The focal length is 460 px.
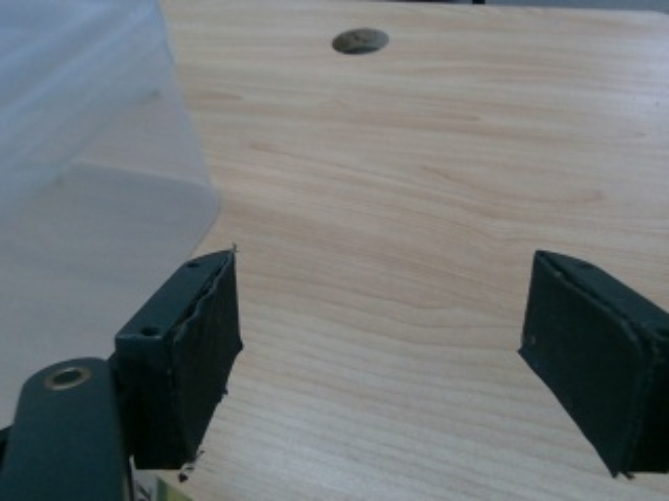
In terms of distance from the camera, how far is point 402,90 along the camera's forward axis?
13.01 inches

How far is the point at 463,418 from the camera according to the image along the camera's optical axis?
0.172 meters

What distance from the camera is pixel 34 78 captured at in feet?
0.481

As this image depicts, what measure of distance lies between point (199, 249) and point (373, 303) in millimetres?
101

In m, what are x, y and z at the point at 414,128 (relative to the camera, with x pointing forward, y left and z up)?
(0.298, -0.053, 0.081)

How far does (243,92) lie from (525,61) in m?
0.217

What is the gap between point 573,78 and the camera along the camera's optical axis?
317mm

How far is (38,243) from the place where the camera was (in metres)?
0.184

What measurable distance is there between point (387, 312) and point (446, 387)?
0.140 feet

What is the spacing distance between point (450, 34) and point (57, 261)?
0.342 meters

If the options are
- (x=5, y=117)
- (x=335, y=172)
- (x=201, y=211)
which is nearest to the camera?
(x=5, y=117)

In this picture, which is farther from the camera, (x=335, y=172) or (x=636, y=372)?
(x=335, y=172)

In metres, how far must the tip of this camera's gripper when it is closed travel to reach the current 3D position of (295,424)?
0.094

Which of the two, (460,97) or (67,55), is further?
(460,97)

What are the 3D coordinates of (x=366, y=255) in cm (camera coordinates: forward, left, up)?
(23.1, -1.7, -0.3)

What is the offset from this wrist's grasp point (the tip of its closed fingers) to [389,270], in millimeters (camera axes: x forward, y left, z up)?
(111, -17, -3)

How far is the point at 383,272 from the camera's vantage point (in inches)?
8.76

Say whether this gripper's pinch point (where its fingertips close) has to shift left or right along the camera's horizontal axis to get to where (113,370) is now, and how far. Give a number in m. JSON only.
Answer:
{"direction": "left", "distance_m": 0.044}

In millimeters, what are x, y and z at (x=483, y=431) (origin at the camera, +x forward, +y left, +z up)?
(169, -56, -68)

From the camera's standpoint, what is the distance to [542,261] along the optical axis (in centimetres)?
9.2

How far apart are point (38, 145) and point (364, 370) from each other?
0.144 m

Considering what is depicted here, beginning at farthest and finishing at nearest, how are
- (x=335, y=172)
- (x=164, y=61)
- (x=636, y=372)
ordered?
1. (x=335, y=172)
2. (x=164, y=61)
3. (x=636, y=372)

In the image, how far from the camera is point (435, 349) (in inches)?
7.59

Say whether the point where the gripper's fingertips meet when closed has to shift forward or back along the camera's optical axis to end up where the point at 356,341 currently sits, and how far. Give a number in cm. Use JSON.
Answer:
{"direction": "forward", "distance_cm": 8.7}

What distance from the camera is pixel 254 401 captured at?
187mm

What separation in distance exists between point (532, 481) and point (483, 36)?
1.121ft
